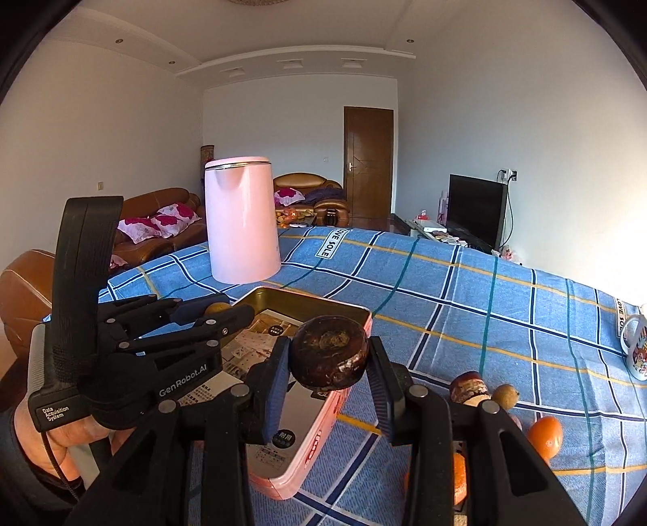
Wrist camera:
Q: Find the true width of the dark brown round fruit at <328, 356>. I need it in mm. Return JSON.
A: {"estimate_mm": 34}
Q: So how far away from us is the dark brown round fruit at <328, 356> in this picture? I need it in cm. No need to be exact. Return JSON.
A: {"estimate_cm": 10}
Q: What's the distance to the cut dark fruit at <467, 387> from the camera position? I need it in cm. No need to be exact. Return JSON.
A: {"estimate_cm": 17}
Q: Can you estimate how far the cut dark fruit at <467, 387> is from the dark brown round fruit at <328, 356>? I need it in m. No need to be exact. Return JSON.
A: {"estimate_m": 0.15}
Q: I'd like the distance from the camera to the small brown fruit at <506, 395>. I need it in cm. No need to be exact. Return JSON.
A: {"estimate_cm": 17}
